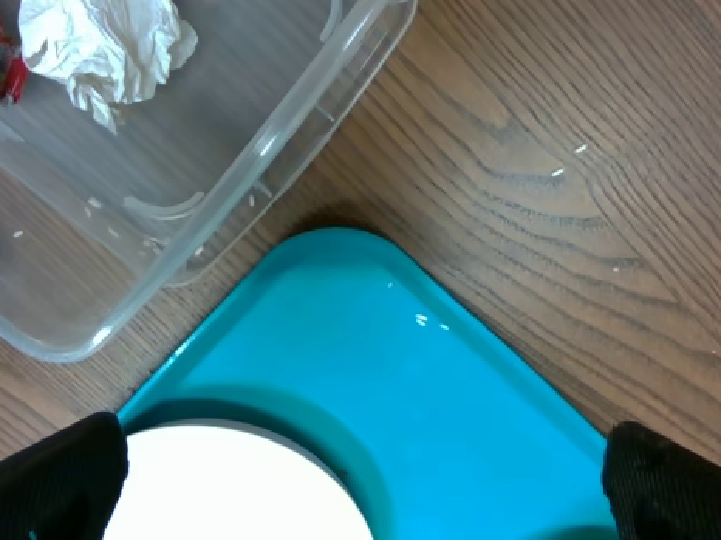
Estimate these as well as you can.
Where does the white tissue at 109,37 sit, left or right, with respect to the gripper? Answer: left
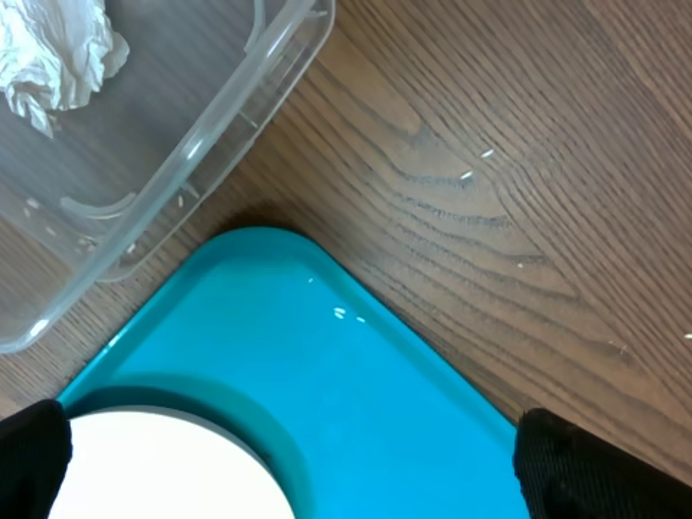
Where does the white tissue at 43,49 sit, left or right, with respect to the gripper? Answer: left
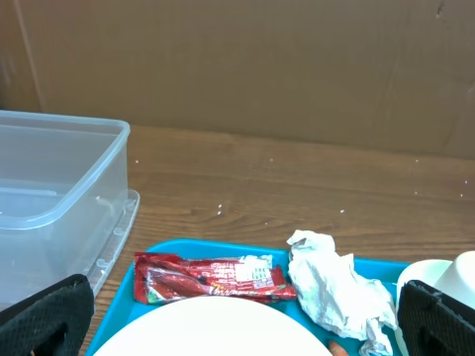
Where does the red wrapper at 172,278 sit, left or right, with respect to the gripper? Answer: left
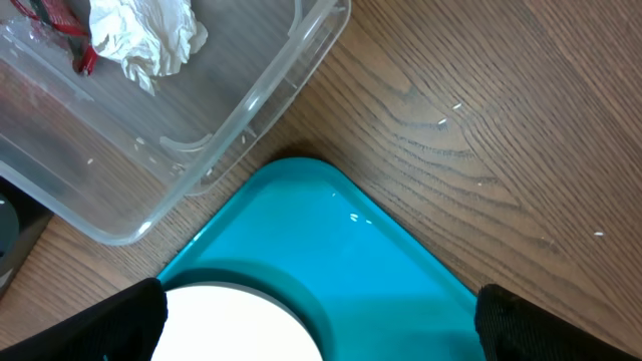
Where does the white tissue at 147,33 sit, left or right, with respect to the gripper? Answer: left
